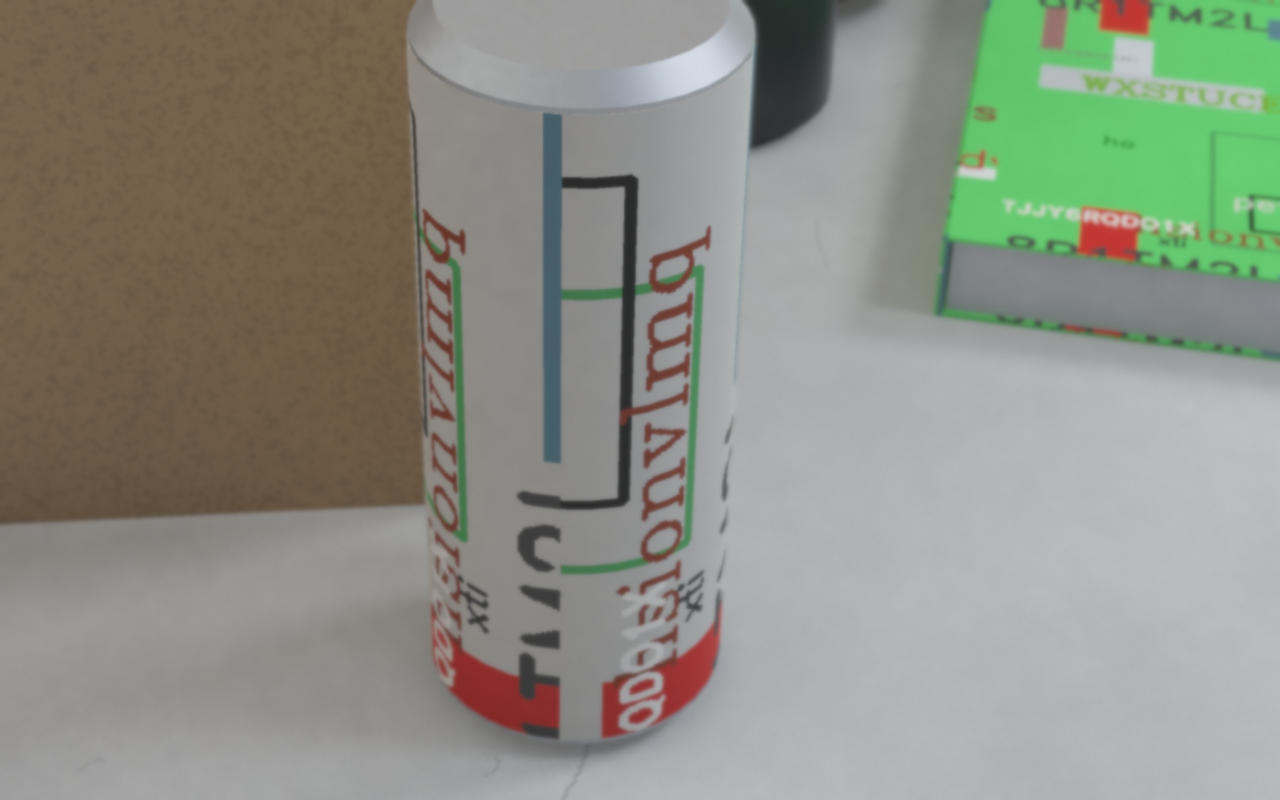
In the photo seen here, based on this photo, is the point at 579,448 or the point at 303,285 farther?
the point at 303,285

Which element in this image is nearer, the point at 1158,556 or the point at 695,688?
the point at 695,688

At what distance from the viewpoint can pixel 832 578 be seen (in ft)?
1.448

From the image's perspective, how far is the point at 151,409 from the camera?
0.436 metres

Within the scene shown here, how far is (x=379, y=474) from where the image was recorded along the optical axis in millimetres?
451

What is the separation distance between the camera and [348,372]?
0.436m

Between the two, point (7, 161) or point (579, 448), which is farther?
point (7, 161)

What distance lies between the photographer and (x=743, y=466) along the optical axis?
0.469 metres

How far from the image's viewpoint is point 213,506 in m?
0.451

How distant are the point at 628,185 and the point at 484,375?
0.043 m

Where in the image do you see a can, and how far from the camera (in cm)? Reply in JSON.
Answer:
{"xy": [578, 348], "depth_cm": 34.8}

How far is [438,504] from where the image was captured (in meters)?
0.383

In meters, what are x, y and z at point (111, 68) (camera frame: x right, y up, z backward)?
(-0.092, 0.058, -0.393)

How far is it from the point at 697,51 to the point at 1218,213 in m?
0.222

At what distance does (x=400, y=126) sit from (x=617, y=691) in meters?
0.108

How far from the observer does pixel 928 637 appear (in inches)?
16.85

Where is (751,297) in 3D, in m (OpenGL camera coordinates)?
(0.026, 0.024, -0.521)

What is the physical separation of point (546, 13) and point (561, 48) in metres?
0.011
